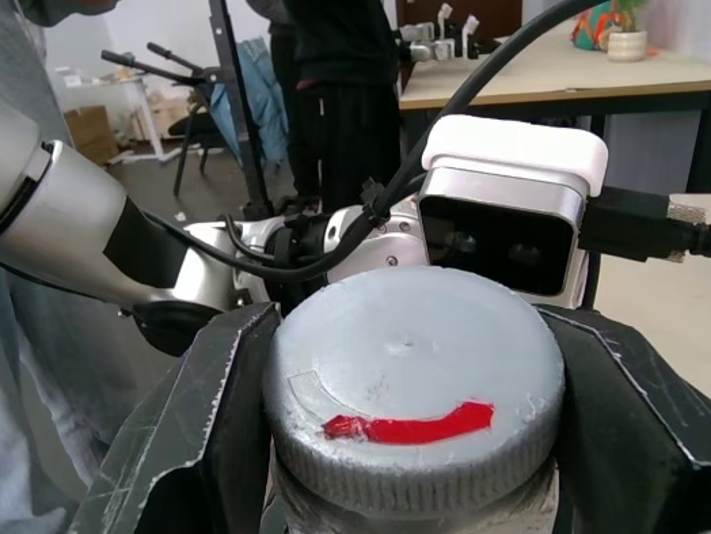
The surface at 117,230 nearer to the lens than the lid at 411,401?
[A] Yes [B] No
B
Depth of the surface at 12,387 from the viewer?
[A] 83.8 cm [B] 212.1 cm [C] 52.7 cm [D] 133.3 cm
A
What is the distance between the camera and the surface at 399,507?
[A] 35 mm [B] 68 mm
B
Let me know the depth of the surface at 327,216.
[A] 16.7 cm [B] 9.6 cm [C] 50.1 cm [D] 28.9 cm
D
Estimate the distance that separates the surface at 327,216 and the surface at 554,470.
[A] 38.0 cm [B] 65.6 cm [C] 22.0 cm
C
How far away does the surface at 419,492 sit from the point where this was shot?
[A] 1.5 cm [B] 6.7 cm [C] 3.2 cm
B
